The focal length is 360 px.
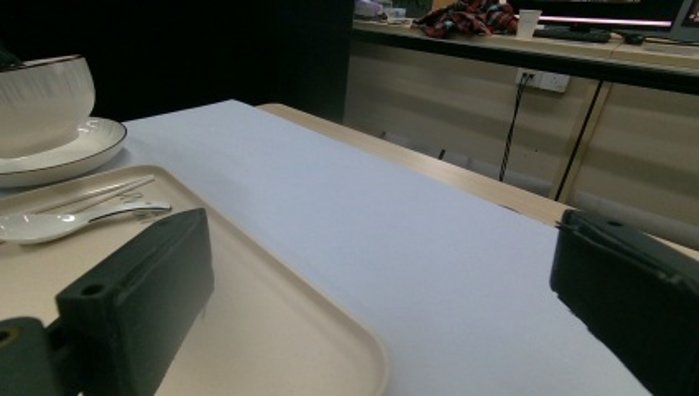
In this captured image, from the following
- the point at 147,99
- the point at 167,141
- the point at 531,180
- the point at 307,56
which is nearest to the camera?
the point at 167,141

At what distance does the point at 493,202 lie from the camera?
0.45 m

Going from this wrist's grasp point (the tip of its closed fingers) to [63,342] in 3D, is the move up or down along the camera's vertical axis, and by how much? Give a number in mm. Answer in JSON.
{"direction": "down", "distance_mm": 17}

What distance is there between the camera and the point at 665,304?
0.06m

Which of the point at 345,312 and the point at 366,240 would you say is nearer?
the point at 345,312

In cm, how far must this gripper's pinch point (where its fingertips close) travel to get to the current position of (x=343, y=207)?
26.9

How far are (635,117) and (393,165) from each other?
46.33 inches

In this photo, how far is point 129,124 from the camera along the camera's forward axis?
573 millimetres

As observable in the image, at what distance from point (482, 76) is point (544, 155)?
0.40 metres

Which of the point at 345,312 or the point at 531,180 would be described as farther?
the point at 531,180

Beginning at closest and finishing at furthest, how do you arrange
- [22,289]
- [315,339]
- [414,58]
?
[315,339]
[22,289]
[414,58]

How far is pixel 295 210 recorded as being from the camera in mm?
371

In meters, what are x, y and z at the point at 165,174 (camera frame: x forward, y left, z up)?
(0.404, 0.207, 0.026)

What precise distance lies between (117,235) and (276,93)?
3.007 feet

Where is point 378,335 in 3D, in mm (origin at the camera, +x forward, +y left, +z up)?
(241, -20, -93)

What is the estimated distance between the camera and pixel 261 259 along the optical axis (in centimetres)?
29.5

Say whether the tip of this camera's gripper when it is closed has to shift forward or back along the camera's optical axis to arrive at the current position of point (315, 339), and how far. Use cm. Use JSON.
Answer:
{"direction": "forward", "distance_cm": 12.0}

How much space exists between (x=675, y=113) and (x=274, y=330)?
4.757ft

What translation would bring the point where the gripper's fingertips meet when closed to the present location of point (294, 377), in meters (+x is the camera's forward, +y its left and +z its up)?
(0.098, 0.041, -0.099)

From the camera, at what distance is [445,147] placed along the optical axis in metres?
1.68

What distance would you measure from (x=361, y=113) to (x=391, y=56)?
347 millimetres

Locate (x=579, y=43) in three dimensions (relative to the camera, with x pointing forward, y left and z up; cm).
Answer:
(118.8, -77.1, 51.4)

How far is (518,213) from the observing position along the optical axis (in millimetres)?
385

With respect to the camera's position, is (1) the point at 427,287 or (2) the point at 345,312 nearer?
(2) the point at 345,312

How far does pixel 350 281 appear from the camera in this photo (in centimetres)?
28.5

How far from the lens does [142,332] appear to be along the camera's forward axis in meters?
0.06

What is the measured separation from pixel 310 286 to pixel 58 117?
0.27m
